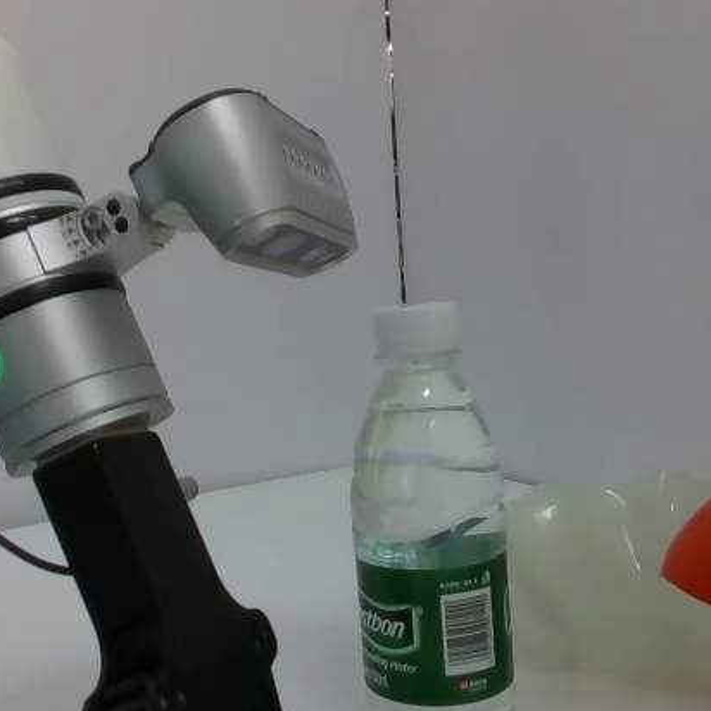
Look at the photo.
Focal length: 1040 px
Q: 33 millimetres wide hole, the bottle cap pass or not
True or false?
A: true
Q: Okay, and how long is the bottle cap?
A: about 32 millimetres
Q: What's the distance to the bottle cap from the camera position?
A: about 391 millimetres
